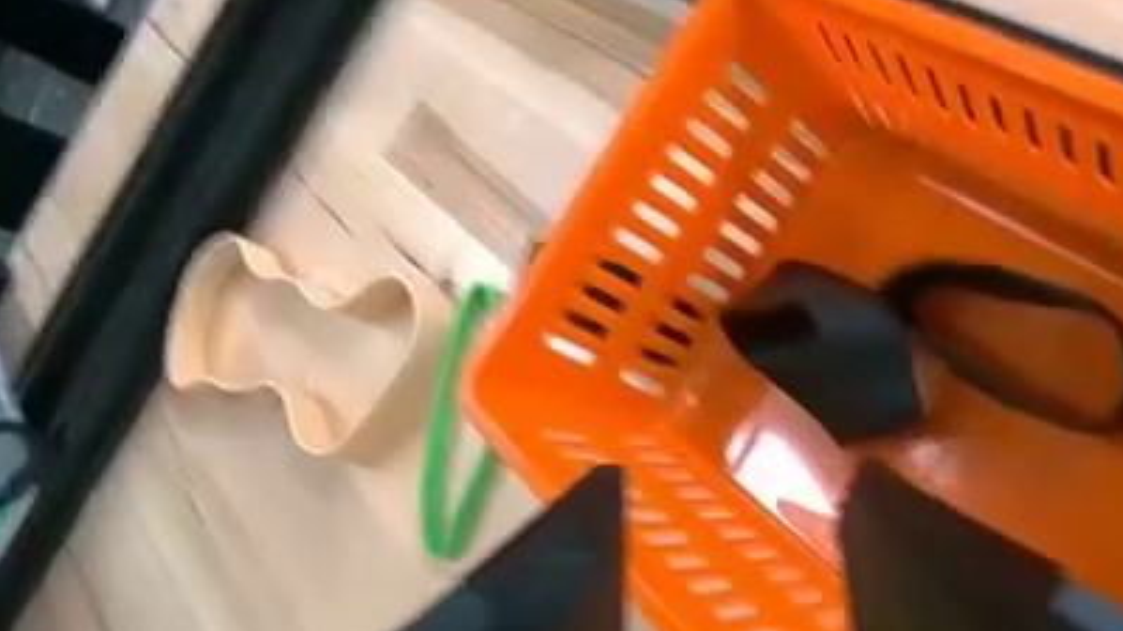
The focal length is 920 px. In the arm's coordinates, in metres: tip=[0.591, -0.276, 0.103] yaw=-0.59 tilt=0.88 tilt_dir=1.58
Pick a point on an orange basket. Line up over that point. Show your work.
Orange basket: at (857, 136)
Going straight down, the gripper lands at: (978, 570)
Error right in the image ≈ -0.014 m
Error up in the image ≈ 0.098 m
Image right, in the arm's axes = (cos(yaw), sin(yaw)) = (cos(-0.59), sin(-0.59)) = (0.831, -0.556)
Image up, in the arm's axes = (-sin(yaw), cos(yaw)) = (0.556, 0.831)
Move = error right × image right + error up × image up = -0.014 × (0.831, -0.556) + 0.098 × (0.556, 0.831) = (0.043, 0.089) m
Goal = tip + move = (0.591, -0.276) + (0.043, 0.089) = (0.634, -0.187) m
Length of the move = √(0.043² + 0.089²) = 0.099 m
Lined up before moving (within 0.02 m)? 0.099 ≥ 0.02, so no
